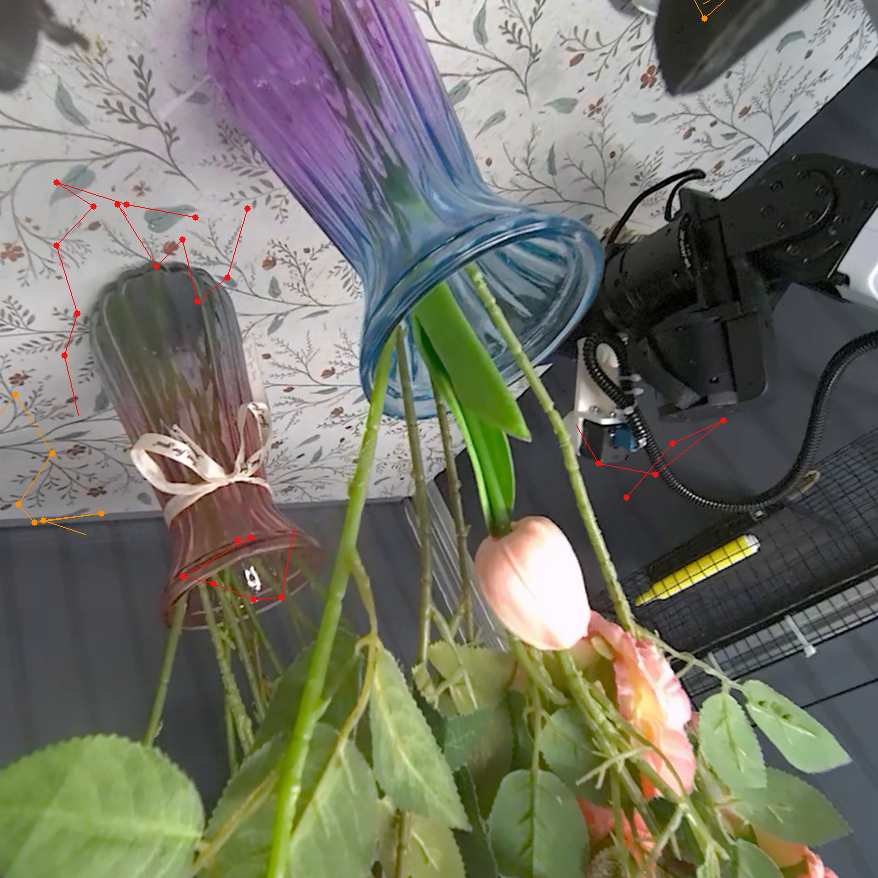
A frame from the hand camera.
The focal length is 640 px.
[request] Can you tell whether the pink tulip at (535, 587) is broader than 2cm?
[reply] yes
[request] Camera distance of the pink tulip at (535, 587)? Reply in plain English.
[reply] Around 21.2cm.
